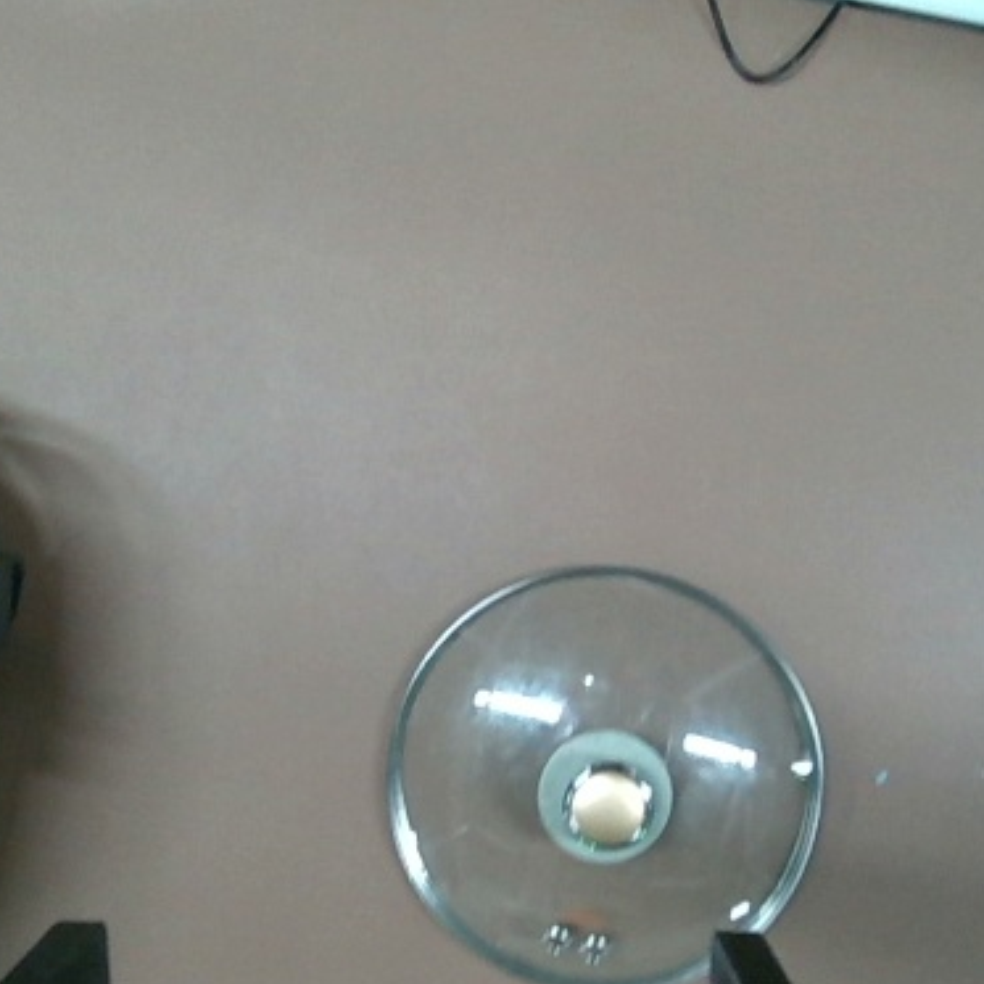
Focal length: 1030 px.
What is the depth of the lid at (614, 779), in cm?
57.5
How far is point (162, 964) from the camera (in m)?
0.596
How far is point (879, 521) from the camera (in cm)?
56.4
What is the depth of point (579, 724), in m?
0.576
